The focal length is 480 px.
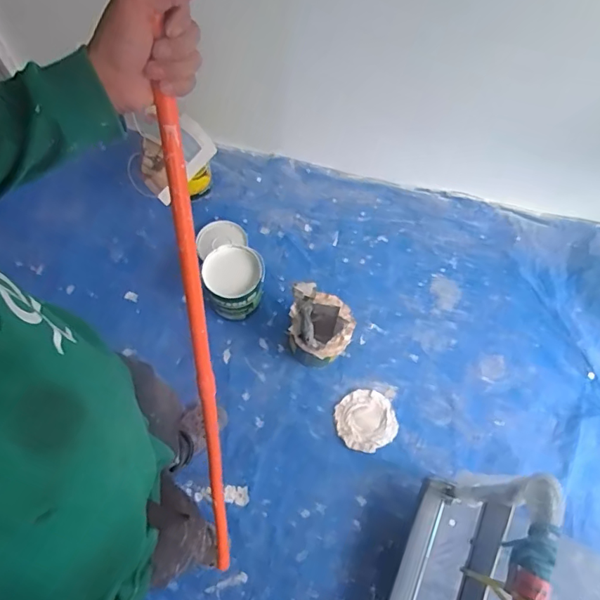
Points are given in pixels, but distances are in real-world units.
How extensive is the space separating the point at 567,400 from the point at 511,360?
0.194 m

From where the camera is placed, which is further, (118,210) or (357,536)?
(118,210)

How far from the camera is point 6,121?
0.398 m

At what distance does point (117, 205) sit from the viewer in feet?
5.233

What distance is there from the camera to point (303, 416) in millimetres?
1437

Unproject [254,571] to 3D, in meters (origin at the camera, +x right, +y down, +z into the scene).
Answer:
(-0.120, 0.718, 1.266)

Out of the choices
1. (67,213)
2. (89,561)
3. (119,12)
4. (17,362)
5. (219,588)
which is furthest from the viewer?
(67,213)

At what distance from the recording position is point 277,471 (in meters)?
1.371

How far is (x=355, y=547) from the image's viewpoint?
1294mm

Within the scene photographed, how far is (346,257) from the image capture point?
1.619m

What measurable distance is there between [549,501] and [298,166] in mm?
1375

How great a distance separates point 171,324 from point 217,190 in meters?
0.498

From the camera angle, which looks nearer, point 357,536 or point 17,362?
point 17,362

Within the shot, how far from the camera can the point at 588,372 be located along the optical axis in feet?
4.959

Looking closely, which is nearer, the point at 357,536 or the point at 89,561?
the point at 89,561

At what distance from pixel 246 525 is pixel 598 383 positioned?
3.788 feet

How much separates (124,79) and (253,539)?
121.1 cm

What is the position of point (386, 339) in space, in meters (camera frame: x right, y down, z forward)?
(0.277, 0.127, 1.527)

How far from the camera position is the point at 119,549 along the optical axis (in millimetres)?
484

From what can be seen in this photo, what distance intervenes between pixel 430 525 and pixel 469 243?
3.017 ft

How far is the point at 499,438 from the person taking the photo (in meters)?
1.427

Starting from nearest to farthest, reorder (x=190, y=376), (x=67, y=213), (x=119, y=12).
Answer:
1. (x=119, y=12)
2. (x=190, y=376)
3. (x=67, y=213)

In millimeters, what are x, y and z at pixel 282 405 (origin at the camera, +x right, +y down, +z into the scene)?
(-52, 319, 1451)
